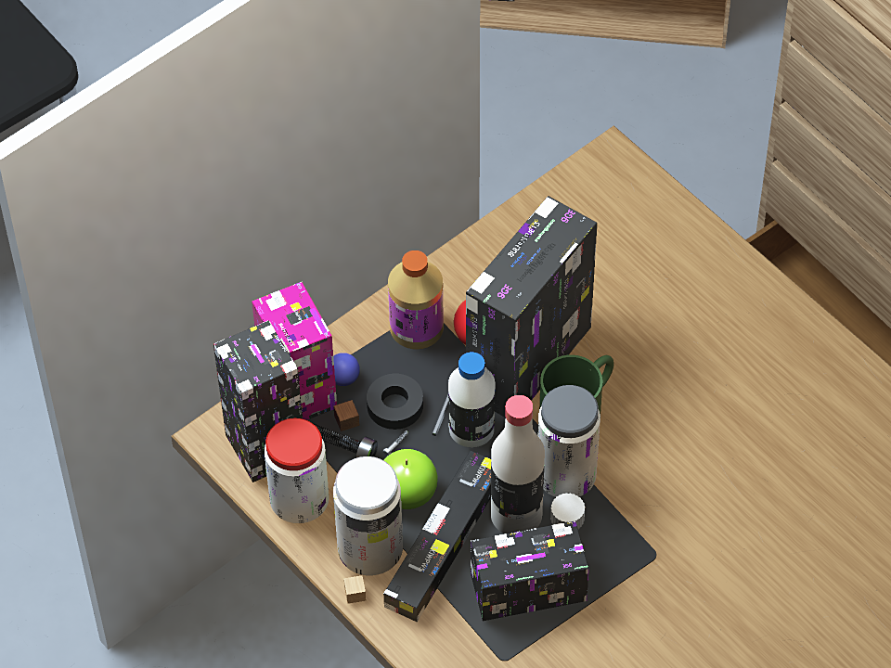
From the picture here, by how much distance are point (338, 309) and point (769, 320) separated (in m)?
0.80

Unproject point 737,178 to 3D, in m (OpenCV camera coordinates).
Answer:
(0.486, -0.259, 4.729)

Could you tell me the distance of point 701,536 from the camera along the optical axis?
329.0 centimetres

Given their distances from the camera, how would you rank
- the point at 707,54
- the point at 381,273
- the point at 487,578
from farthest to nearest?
1. the point at 707,54
2. the point at 381,273
3. the point at 487,578

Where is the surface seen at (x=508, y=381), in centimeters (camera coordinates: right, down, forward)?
(7.3, 5.6, 331.3)

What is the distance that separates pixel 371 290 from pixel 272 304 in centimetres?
79.1

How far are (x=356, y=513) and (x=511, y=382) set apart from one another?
277 millimetres

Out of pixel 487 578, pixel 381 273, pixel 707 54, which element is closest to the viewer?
pixel 487 578

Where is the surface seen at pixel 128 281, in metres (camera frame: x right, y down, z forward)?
(-0.403, -0.067, 3.616)

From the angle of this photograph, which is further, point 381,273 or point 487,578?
point 381,273

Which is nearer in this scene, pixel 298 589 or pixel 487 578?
pixel 487 578

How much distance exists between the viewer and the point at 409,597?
3207mm

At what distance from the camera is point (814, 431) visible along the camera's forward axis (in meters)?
3.37

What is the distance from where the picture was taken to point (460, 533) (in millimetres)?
3254

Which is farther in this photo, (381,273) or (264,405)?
(381,273)

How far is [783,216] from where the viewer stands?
4.45 m

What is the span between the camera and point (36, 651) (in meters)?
4.24

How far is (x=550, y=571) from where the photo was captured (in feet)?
10.42

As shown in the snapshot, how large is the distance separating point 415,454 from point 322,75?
585mm

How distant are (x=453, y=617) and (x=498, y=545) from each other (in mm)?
106

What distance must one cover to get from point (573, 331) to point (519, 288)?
0.641 feet

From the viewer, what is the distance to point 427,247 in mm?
4102

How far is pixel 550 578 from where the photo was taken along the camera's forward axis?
3.18 metres
